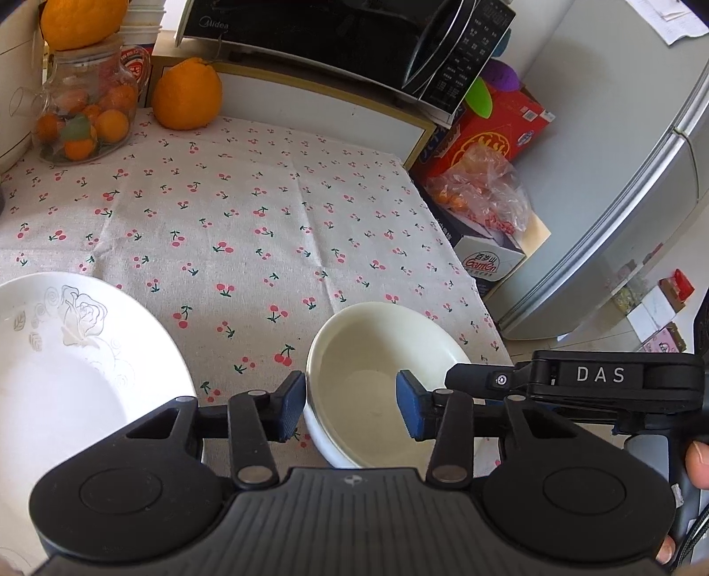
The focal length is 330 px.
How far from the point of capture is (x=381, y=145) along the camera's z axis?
560 millimetres

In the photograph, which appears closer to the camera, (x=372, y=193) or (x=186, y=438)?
(x=186, y=438)

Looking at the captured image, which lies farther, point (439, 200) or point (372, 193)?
point (439, 200)

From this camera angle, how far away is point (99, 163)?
0.816 ft

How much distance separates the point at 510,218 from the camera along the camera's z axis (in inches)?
26.62

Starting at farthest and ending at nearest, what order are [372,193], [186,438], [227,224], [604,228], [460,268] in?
[604,228], [372,193], [460,268], [227,224], [186,438]

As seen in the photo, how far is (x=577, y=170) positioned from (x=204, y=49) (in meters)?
0.85

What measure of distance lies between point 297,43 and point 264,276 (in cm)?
33.6

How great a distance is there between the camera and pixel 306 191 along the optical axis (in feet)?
1.20

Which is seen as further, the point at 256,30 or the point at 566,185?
the point at 566,185

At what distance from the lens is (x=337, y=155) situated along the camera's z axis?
0.47 meters

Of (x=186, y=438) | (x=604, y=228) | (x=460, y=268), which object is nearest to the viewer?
(x=186, y=438)

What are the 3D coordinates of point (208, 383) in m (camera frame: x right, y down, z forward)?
(-0.089, 0.052, 0.187)

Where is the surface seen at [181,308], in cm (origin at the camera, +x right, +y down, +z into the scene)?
(-11.9, 0.5, 21.1)

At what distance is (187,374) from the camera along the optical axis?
13.7 cm

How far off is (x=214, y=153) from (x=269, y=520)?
39.4 centimetres

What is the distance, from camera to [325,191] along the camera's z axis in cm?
38.2

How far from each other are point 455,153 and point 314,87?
401 millimetres

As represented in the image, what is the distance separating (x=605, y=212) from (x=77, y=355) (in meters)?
0.91

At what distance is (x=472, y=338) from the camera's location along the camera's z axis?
1.056ft

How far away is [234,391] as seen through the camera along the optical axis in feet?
0.63

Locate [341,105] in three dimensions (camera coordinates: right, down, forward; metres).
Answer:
(-0.016, -0.323, 0.478)

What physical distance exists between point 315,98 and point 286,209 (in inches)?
10.25
